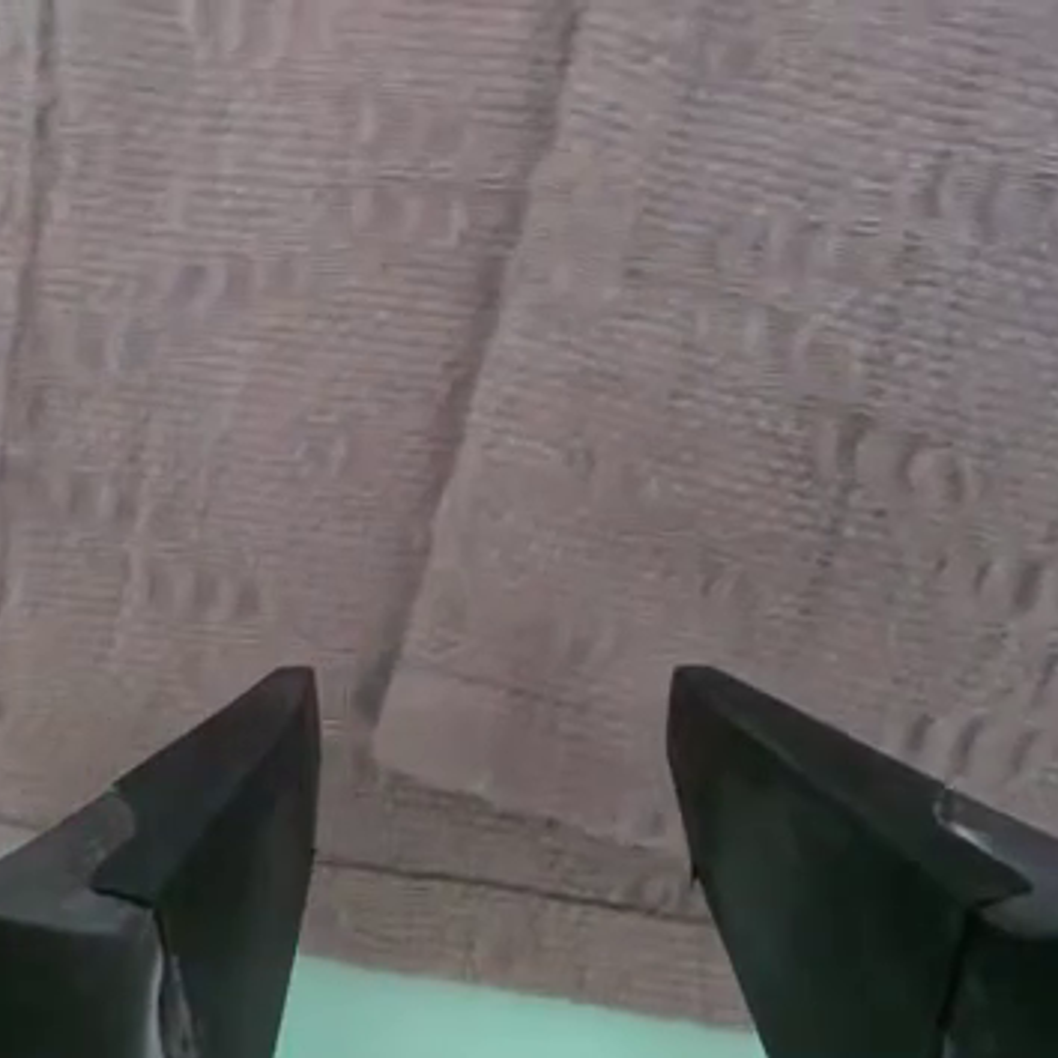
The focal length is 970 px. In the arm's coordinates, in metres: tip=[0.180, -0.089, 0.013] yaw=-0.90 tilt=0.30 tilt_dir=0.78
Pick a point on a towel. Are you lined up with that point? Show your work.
Towel: pixel (904, 458)
Spot straight below the gripper: (483, 677)
Offset right in the image ~ 0.054 m
Offset up in the image ~ 0.030 m
Image right, in the arm's axes = (cos(yaw), sin(yaw)) = (cos(-0.90), sin(-0.90)) = (0.622, -0.783)
Image up, in the arm's axes = (-sin(yaw), cos(yaw)) = (0.783, 0.622)
Move = offset right * image right + offset up * image up = 0.054 * (0.622, -0.783) + 0.030 * (0.783, 0.622) = (0.057, -0.024) m
New position = tip + move = (0.180, -0.089) + (0.057, -0.024) = (0.237, -0.113) m
Distance to move = sqrt(0.057**2 + (-0.024)**2) = 0.062 m
Lined up (within 0.02 m)? 0.062 >= 0.02, so no
